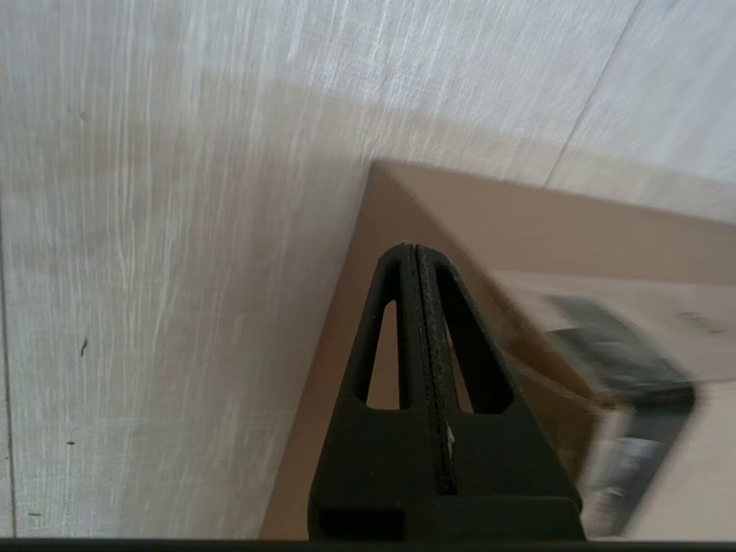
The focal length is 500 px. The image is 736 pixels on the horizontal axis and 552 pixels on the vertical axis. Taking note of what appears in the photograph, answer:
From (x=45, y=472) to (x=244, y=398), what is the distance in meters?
0.088

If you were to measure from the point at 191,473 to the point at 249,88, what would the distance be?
17.7cm

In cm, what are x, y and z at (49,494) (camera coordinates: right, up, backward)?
(-14.0, -9.6, -21.6)

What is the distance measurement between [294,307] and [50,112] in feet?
0.352

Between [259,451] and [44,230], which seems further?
[259,451]

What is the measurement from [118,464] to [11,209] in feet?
0.398

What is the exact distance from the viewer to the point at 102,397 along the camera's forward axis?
0.653 ft

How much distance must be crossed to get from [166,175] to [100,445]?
0.407 feet

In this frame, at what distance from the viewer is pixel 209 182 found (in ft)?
0.574

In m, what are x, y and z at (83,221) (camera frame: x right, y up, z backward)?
(-0.095, 0.018, -0.167)

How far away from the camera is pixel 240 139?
6.93 inches

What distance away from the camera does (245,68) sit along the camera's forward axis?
171 mm

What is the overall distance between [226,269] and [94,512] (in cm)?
14.1

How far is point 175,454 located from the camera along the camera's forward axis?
0.228 m

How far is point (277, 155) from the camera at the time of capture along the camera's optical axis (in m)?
0.183

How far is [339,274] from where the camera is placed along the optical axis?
0.212 m

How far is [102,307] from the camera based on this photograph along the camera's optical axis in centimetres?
17.8

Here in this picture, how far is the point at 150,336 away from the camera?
19.1 centimetres

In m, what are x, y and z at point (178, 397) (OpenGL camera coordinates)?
(-0.081, -0.052, -0.212)

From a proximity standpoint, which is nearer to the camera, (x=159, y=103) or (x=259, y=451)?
(x=159, y=103)
